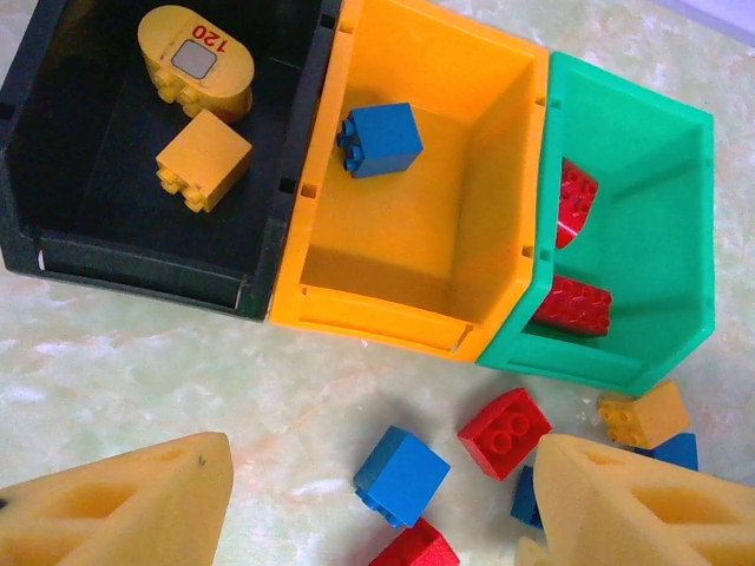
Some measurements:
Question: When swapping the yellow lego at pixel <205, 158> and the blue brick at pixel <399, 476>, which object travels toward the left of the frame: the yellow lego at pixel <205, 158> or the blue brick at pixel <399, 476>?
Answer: The blue brick.

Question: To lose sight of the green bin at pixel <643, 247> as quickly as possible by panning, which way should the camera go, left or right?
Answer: Left.

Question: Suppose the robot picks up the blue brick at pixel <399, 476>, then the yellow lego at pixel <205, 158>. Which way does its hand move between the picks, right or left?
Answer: Left.

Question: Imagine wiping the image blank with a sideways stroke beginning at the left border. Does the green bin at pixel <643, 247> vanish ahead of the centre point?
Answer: No.

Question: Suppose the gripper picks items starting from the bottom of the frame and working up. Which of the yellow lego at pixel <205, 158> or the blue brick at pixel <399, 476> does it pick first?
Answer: The blue brick.

